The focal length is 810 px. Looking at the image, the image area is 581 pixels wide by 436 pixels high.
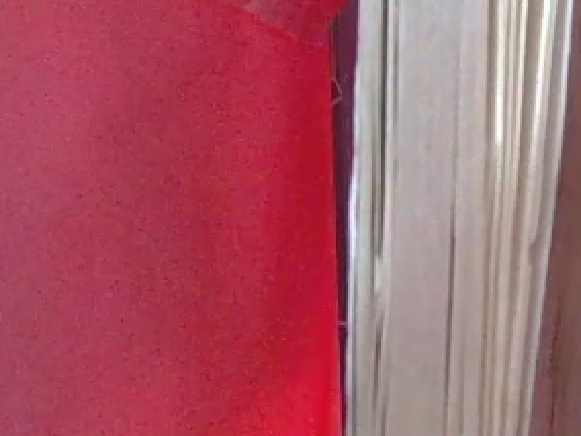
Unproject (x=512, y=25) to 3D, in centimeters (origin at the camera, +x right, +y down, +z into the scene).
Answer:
(1.6, -1.4, 5.7)

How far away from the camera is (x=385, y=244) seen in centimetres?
5.7

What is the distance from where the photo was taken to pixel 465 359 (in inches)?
2.26

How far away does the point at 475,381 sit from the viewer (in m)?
0.058

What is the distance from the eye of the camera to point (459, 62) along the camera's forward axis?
2.23 inches

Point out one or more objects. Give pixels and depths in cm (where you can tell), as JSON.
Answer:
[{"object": "pink student bag", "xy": [25, 324]}, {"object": "book", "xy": [444, 303], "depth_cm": 5.7}]

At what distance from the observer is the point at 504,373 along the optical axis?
58 millimetres

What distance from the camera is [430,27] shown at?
0.057 m

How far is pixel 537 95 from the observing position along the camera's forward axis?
5.8 cm

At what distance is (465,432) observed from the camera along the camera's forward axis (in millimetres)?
58
